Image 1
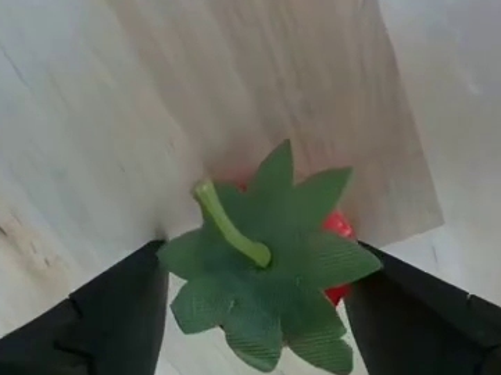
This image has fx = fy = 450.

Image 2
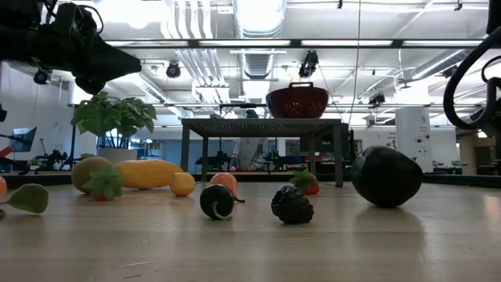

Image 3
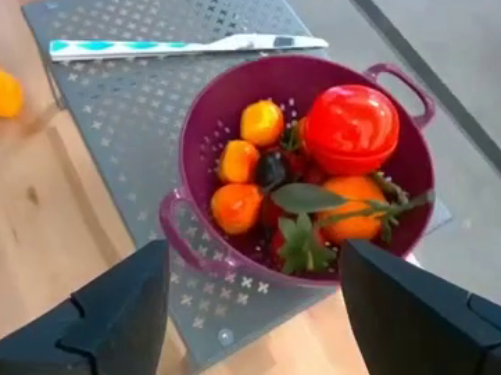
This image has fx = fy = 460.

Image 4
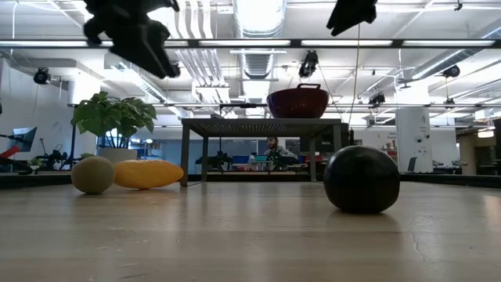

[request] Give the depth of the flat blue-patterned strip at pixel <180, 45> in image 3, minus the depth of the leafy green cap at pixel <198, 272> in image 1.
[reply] 280 mm
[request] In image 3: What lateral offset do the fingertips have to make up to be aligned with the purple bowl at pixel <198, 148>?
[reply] 25 mm left
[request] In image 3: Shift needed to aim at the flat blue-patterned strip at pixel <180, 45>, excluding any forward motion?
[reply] 44 mm left, 34 mm up
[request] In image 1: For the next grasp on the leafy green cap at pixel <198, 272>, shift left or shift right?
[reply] left
